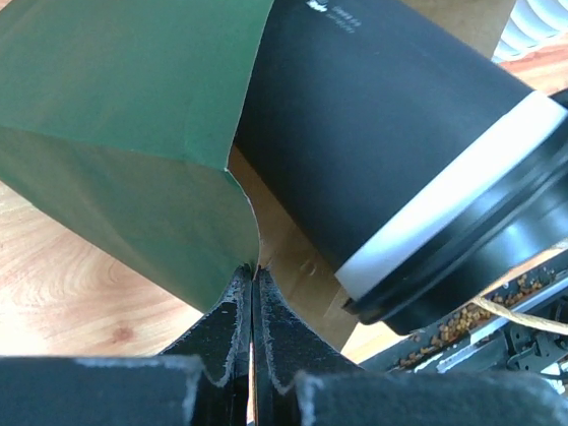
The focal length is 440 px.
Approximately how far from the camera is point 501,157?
0.331 feet

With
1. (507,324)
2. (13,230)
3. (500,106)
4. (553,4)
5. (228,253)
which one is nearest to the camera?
(500,106)

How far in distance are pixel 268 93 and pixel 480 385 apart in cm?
10.2

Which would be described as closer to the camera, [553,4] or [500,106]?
[500,106]

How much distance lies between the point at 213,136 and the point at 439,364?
1.510ft

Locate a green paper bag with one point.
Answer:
[103,109]

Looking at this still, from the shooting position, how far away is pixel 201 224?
12.7 cm

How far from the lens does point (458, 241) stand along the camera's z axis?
10.2cm

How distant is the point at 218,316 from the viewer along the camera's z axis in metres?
0.10

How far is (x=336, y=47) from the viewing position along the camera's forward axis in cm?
11.7

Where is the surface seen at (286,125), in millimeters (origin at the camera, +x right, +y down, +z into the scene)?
(0, -24, 122)

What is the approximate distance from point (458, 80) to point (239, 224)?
0.07 meters

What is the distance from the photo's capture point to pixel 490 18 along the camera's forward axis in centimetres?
20.2

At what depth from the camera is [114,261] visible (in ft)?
1.14

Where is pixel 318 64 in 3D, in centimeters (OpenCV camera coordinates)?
(0.9, -3.9, 11.8)

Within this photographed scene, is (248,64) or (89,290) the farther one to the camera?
(89,290)

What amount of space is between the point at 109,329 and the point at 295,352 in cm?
30.3

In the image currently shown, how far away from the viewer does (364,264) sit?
0.11 metres
